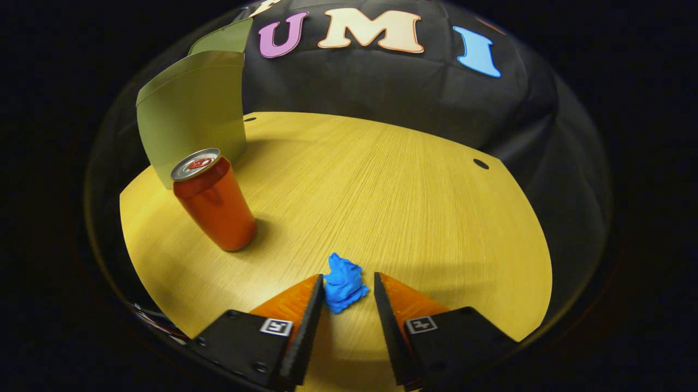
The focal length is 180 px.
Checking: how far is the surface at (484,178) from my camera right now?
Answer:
33.8 cm
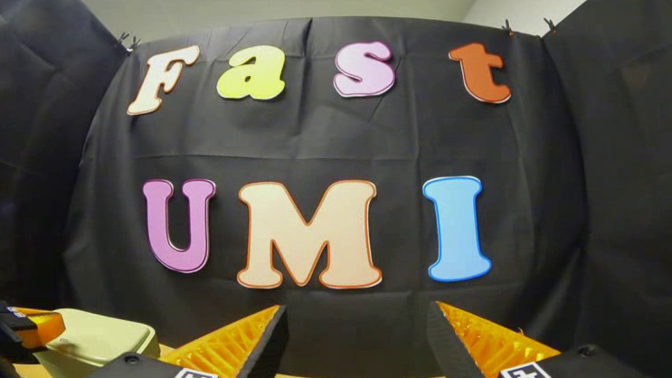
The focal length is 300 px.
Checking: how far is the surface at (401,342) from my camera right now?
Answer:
60.5 cm
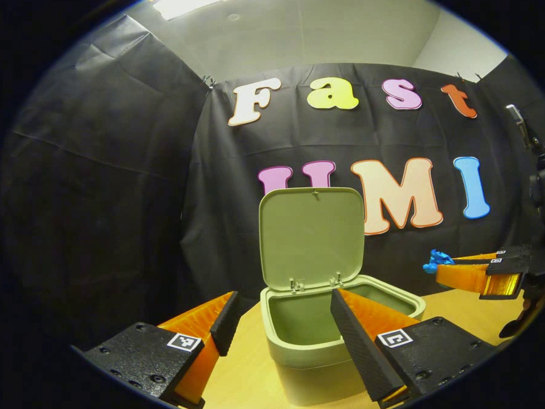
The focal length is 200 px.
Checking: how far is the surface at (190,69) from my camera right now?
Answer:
71.5 cm
